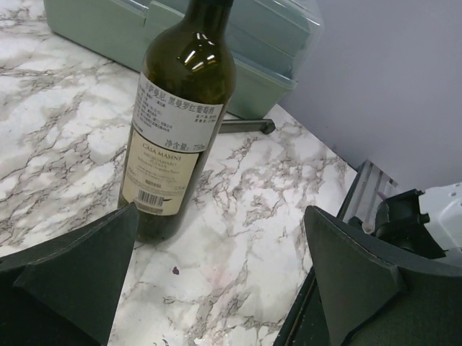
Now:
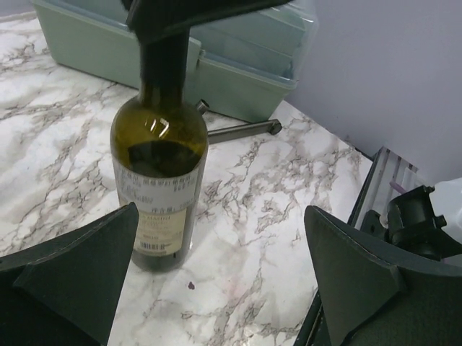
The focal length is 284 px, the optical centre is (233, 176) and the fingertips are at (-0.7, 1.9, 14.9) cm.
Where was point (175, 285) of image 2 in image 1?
[158, 269]
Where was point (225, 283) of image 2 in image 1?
[210, 272]
